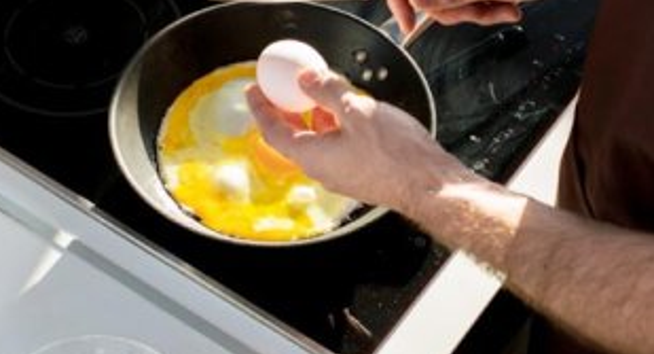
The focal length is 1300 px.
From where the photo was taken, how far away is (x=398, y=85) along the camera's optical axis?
1180 millimetres

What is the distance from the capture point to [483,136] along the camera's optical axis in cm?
116

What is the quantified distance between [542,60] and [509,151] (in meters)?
0.12

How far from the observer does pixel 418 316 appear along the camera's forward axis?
104 centimetres

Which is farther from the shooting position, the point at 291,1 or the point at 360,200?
the point at 291,1

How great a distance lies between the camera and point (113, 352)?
101cm

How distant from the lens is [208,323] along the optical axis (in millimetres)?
1035

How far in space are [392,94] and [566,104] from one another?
0.52 feet

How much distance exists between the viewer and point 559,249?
0.89 meters

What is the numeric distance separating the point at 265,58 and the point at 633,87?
0.32m

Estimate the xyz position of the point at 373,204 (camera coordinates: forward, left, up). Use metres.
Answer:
(1.01, -0.04, -0.02)

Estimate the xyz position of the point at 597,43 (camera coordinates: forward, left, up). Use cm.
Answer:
(96, -20, 10)

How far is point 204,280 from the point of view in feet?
3.45

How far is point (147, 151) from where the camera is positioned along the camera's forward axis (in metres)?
1.14

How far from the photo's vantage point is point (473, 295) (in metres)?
1.05

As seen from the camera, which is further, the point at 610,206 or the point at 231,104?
the point at 231,104

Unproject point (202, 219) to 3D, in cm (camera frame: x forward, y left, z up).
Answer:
(110, 10, -4)

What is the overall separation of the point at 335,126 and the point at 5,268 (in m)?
0.29

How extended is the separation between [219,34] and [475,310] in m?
0.35

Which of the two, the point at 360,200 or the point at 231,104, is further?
the point at 231,104

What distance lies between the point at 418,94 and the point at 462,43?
10 centimetres
